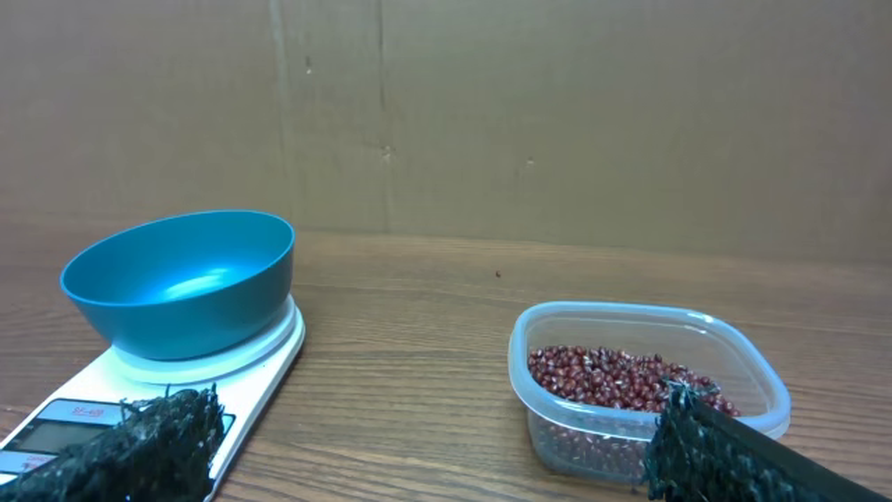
1. Is the blue bowl located at (183, 283) closer to the left or right edge of the photo?
left
2. If air were blown at the white scale located at (63, 427) from the photo's middle outward, which way would the white scale located at (63, 427) be pushed, left or right?
left
